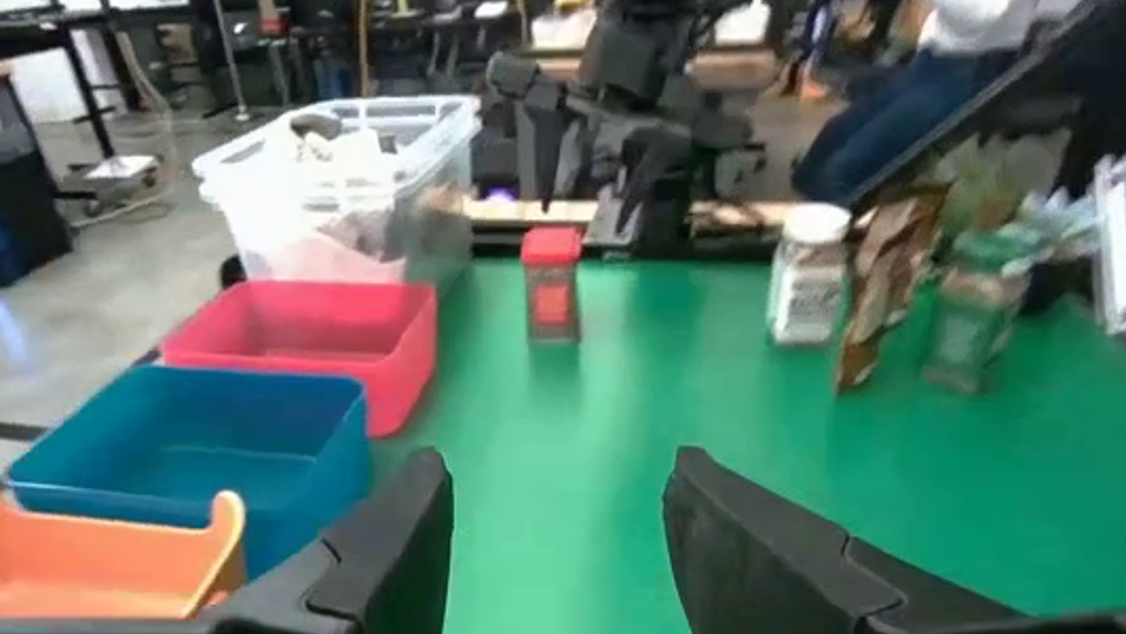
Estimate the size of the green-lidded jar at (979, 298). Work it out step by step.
True size ≈ 11.4 cm
Opposite edges: (951, 385), (1001, 235)
Size in pixels = √((1001 - 951)² + (385 - 235)²) = 158 px
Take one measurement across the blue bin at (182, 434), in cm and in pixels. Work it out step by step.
True size ≈ 20.9 cm
Opposite edges: (18, 460), (368, 480)
Size in pixels = √((368 - 18)² + (480 - 460)²) = 351 px
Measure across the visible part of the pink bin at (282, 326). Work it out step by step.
True size ≈ 20.3 cm
Opposite edges: (163, 355), (433, 361)
Size in pixels = √((433 - 163)² + (361 - 355)²) = 270 px
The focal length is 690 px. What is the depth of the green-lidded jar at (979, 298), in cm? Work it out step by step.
Distance = focal length · true size / size in pixels = 690 · 11.4 / 158 = 49.8 cm
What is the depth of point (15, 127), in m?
3.46
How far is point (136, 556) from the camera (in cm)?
37.7
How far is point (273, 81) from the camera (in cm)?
520.4
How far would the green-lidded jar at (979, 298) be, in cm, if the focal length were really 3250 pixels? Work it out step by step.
Distance = focal length · true size / size in pixels = 3250 · 11.4 / 158 = 234.5 cm
